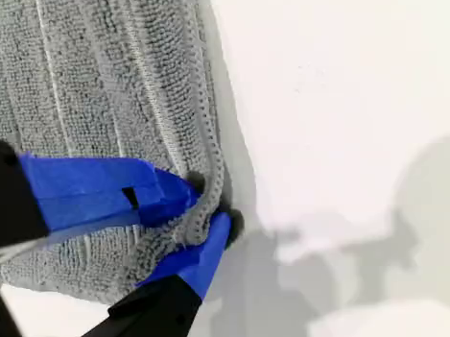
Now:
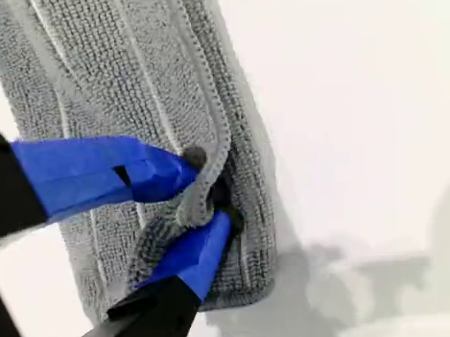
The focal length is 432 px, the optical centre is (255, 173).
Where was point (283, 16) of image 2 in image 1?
out of view
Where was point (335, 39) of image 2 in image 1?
out of view
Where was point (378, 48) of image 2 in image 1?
out of view
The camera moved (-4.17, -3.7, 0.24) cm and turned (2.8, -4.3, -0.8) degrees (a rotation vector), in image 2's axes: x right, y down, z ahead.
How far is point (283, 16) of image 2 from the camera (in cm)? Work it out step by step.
Same point in image 1: out of view, so can't triangulate
Estimated depth ≈ 13.7 cm
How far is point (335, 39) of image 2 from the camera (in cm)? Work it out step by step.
Same point in image 1: out of view, so can't triangulate
Estimated depth ≈ 13.1 cm
